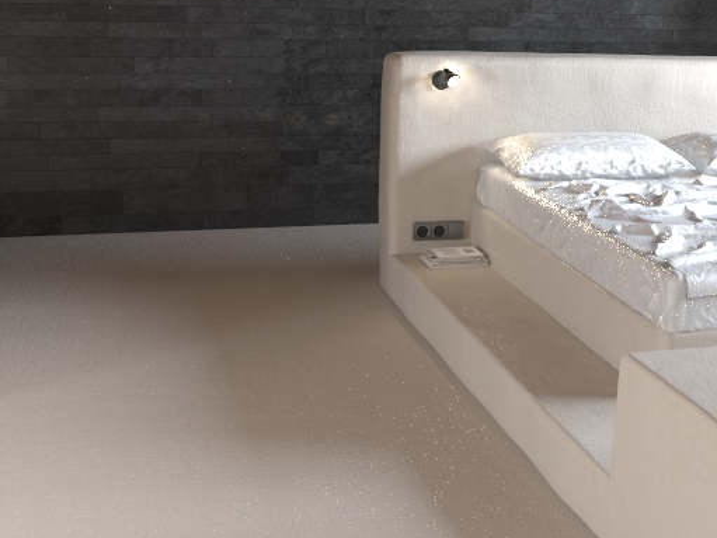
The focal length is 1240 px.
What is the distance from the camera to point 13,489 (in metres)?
3.79

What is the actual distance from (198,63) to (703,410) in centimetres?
442

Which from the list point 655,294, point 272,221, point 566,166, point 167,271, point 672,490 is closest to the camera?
point 672,490

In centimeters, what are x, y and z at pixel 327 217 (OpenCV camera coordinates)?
(-17, -30, 714)

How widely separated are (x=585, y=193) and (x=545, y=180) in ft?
1.15

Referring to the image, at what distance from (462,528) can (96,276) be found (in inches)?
118

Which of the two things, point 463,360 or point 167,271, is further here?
point 167,271

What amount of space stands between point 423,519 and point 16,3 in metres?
3.99

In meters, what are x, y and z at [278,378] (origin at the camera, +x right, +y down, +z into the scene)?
(-0.30, 0.41, 4.73)

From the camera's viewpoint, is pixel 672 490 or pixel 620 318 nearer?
pixel 672 490

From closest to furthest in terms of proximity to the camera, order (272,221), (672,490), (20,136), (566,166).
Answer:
(672,490), (566,166), (20,136), (272,221)

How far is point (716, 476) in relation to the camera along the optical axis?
9.29 ft

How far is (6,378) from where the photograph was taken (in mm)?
4696

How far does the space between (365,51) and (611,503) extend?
404 centimetres

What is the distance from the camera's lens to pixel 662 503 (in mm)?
3109

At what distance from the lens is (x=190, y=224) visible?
274 inches

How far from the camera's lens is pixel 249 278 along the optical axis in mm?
6051

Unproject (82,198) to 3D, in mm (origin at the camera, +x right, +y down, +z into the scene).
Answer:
(-1472, -376, 6777)

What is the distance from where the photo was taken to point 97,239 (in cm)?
673

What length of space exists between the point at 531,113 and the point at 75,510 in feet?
9.78

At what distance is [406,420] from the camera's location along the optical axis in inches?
171

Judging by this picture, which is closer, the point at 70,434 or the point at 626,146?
the point at 70,434

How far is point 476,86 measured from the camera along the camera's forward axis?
18.5 feet
